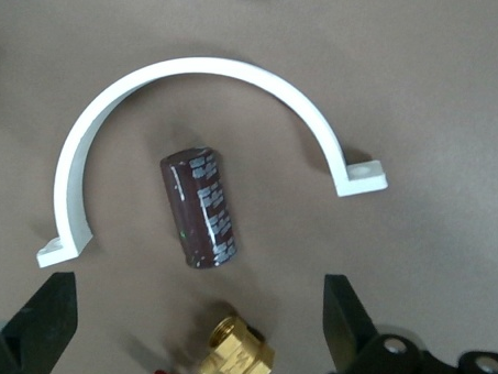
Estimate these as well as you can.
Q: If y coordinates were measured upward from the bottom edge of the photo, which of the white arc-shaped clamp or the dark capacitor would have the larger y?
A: the white arc-shaped clamp
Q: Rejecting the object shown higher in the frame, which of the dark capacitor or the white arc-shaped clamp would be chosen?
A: the dark capacitor
